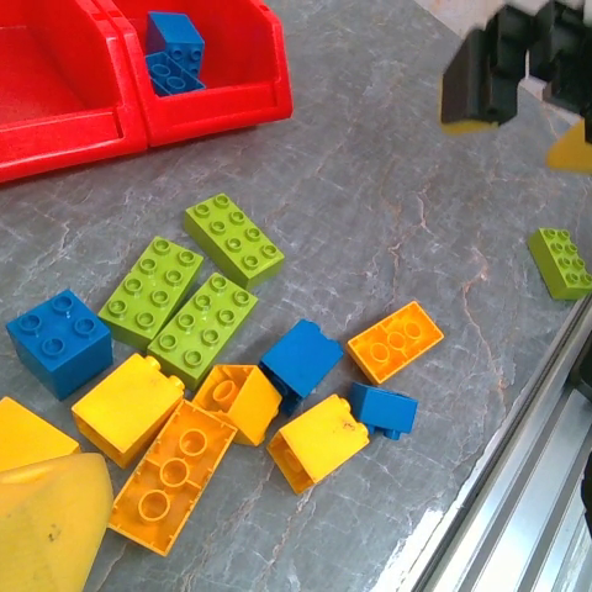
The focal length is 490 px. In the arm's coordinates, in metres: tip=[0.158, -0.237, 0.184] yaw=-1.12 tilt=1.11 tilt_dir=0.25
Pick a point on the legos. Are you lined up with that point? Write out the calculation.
Legos: pixel (201, 323)
Spot straight below the gripper: (212, 571)
Gap right in the image ≈ -0.026 m
Gap up in the image ≈ 0.118 m
Image right, in the arm's axes = (cos(yaw), sin(yaw)) = (cos(-1.12), sin(-1.12)) = (0.436, -0.900)
Image up, in the arm's axes = (-sin(yaw), cos(yaw)) = (0.900, 0.436)
Move = gap right * image right + gap up * image up = -0.026 * (0.436, -0.900) + 0.118 * (0.900, 0.436) = (0.095, 0.075) m
New position = tip + move = (0.158, -0.237) + (0.095, 0.075) = (0.253, -0.162) m
Length of the move = sqrt(0.095^2 + 0.075^2) = 0.121 m
Lined up (within 0.02 m)? 0.121 >= 0.02, so no
